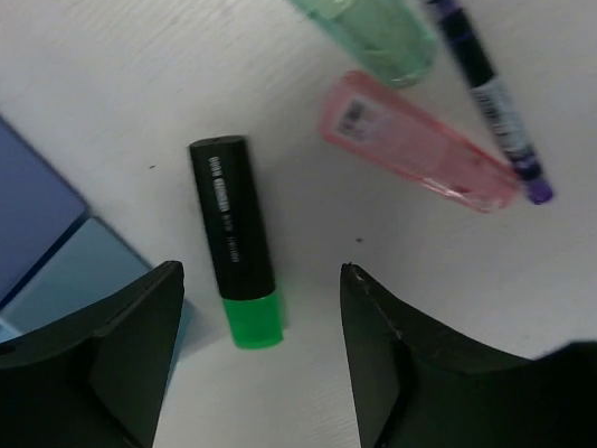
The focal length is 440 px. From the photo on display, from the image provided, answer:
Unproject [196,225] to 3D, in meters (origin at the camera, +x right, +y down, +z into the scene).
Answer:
(-0.047, 0.001, 0.201)

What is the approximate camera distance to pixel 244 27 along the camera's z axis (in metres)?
0.158

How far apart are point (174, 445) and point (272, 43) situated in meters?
0.261

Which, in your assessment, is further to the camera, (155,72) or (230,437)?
(230,437)

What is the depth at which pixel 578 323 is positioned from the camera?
0.221 m

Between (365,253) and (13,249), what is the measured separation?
0.144m

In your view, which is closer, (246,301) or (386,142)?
(386,142)

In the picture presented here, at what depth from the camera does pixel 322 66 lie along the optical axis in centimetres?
16.4

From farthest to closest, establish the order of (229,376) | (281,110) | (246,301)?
(229,376)
(246,301)
(281,110)

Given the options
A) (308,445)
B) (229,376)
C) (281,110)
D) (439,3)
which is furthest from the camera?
(308,445)

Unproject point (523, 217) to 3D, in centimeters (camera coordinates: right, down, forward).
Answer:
(9.7, -0.3, 19.3)

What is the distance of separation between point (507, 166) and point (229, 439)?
0.759 ft

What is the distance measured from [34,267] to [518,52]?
0.640 ft

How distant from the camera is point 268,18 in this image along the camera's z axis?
15.6 centimetres

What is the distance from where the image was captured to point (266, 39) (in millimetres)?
160

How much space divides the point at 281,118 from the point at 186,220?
0.214 feet

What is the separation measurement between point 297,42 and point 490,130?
0.081m

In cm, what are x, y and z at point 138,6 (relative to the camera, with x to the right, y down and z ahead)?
(-5.8, -7.9, 15.5)

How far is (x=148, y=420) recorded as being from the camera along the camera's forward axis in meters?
0.111

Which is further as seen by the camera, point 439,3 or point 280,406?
point 280,406

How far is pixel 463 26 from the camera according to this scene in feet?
0.489

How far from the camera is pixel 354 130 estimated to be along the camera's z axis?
0.532 feet

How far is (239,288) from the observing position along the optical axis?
198 millimetres
